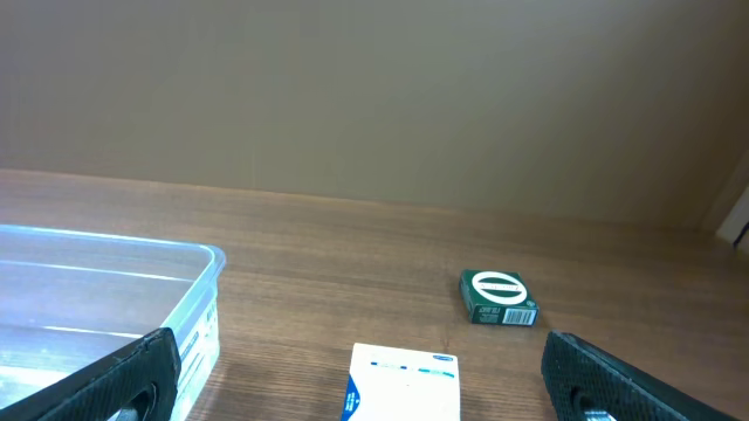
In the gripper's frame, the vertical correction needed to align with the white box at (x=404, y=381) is 15 cm down.
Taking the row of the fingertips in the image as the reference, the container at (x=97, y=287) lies above it.
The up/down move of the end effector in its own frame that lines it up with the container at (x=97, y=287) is 10 cm down.
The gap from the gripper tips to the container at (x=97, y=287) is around 29 cm.
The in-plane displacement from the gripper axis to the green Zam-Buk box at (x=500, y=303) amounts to 13 cm to the right and 17 cm down.
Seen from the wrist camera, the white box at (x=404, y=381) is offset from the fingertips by 2 cm to the right.
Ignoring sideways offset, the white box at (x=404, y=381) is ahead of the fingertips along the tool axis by 12 cm.
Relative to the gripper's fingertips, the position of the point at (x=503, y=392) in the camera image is lower.
